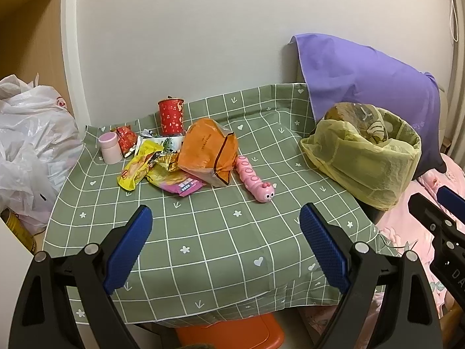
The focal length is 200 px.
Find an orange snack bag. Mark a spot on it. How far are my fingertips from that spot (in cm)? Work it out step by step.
Where the fingertips would meet: at (224, 207), depth ~ 13.1 cm
Orange snack bag: at (209, 149), depth ~ 39.2 cm
Forward = object depth - fingertip depth = 39.2 - 13.1 = 26.1 cm
Right of the fingertips ~ -2.9 cm
Down from the fingertips ~ -4.6 cm
Straight-line distance = sqrt(forward**2 + right**2 + down**2) = sqrt(26.1**2 + (-2.9)**2 + (-4.6)**2) = 26.7 cm
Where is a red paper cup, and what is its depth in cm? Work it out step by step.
Pixel: (171, 117)
Edges: (171, 97), (171, 136)
Size in the image = 136 - 97 = 39 px
Physical size ~ 9.3 cm
Depth = focal length * physical size / size in the image = 200 * 9.3 / 39 = 47.7 cm
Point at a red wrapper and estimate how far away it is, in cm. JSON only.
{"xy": [126, 139], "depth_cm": 46.8}
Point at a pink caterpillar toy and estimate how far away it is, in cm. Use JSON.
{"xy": [256, 181], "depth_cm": 37.1}
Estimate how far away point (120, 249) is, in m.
0.070
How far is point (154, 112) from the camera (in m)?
0.521
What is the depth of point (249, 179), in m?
0.379
